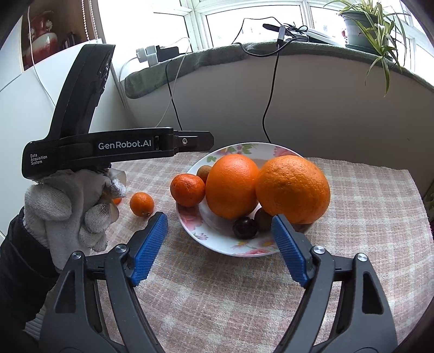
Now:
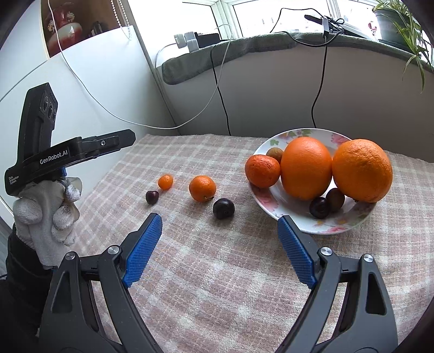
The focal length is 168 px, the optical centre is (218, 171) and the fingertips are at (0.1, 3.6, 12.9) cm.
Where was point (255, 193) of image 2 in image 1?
[180, 211]
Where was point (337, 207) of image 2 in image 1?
[266, 227]
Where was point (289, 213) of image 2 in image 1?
[211, 232]
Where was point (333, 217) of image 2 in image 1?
[260, 238]
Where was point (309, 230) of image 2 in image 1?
[225, 251]
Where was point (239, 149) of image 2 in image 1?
[183, 165]
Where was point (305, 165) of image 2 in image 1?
[224, 185]
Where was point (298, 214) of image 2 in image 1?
[221, 234]
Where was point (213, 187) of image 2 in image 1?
[150, 203]
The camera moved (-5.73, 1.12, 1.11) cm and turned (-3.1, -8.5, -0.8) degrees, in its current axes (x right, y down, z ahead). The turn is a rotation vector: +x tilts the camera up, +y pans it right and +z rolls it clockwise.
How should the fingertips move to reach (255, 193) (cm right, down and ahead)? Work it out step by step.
Same point in image 1: (180, 211)
Lens distortion: small
Corrected for the turn = (180, 211) rotated by (3.1, 8.5, 0.8) degrees = (205, 200)
Shift in x = 205 − 255 = -50 px
Pixels from centre = 205 − 218 = -13 px
Depth = (focal length × move right − pixels from centre × move ahead) / shift = (168 × (-5.73) − (-13) × 1.11) / (-50) = (-962.64 − (-14.43)) / (-50) = -948.21 / (-50) = 19.0 cm
Right of the camera ≈ 4.4 cm
Down from the camera ≈ 2.5 cm
From the fingertips = (right, down, depth) − fingertips = (4.4, 2.5, 19.0) − (0.1, 3.6, 12.9) = (4.3, -1.1, 6.1) cm
If I closed now, would that point be between the fingertips? no
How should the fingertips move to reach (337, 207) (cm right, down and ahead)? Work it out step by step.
Same point in image 1: (266, 227)
Lens distortion: too large to triangulate
Depth ≈ 14.7 cm
Right of the camera ≈ 13.1 cm
Down from the camera ≈ 3.9 cm
From the fingertips = (right, down, depth) − fingertips = (13.1, 3.9, 14.7) − (0.1, 3.6, 12.9) = (13.0, 0.3, 1.8) cm
If I closed now, would that point be between the fingertips? no
